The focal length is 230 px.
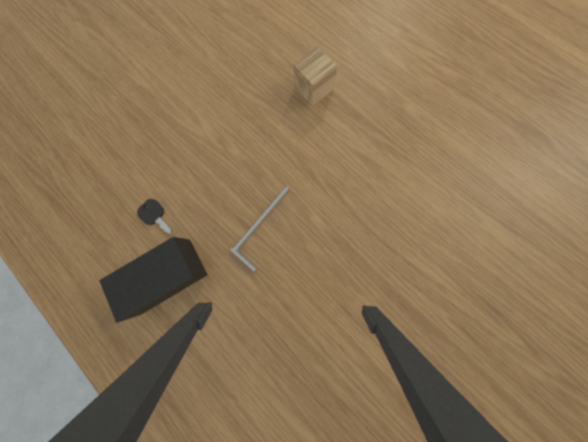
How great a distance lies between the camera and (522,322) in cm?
19.3

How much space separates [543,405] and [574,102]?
268 mm

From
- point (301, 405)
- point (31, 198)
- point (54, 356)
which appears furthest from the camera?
point (54, 356)

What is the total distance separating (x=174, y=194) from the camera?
0.231m

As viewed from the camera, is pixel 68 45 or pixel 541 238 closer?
pixel 541 238

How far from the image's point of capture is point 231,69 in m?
0.251

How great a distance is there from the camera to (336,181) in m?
0.223

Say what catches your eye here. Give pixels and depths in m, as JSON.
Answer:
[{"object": "hex key", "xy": [254, 229], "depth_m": 0.215}, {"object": "block", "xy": [152, 278], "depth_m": 0.189}]

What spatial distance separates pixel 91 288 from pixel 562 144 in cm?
46.4

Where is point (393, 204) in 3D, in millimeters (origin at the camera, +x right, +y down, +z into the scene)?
(93, -15, 216)

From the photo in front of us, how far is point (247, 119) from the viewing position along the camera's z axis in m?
0.239

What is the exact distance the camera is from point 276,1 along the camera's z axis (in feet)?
0.859

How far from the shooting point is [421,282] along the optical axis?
0.203 metres

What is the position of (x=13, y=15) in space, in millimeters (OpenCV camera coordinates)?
(-349, -255, 283)

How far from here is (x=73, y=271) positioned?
224 mm

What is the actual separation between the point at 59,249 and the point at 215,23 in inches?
11.62

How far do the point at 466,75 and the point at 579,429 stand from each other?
1.026 ft

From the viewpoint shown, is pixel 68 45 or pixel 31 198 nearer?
pixel 31 198
